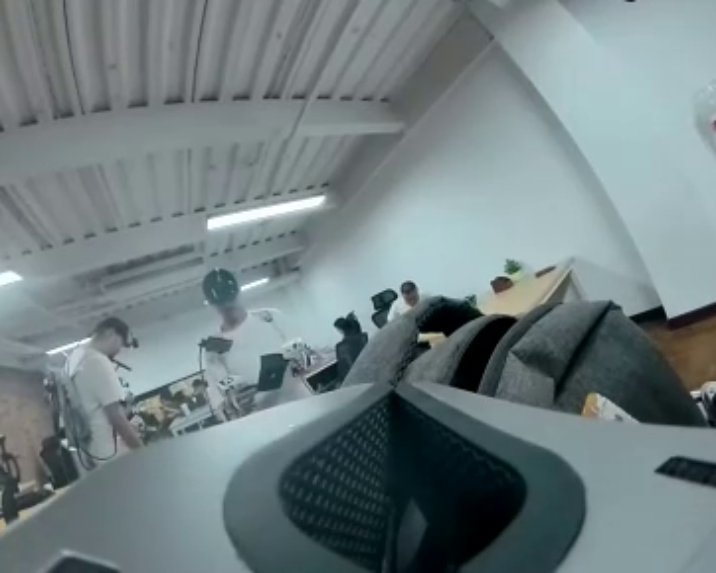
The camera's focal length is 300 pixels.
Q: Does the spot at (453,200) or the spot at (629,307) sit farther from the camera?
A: spot at (453,200)
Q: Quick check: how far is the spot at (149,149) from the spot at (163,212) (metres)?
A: 1.51
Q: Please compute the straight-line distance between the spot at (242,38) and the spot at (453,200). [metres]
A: 2.29
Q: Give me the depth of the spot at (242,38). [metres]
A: 1.44
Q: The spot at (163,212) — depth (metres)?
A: 2.96
